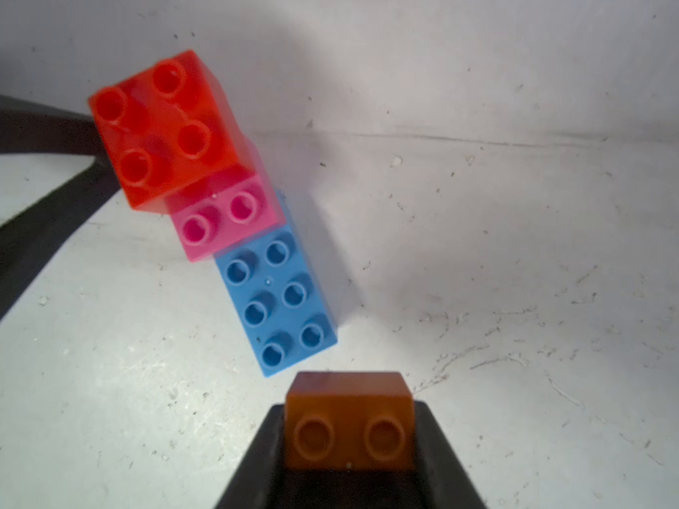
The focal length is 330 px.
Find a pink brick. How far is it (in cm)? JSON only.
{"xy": [234, 212], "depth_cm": 10.3}
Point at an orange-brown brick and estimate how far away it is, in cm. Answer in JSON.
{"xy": [349, 411], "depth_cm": 7.8}
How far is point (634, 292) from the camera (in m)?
0.153
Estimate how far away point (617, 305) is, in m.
0.153
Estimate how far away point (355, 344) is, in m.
0.149
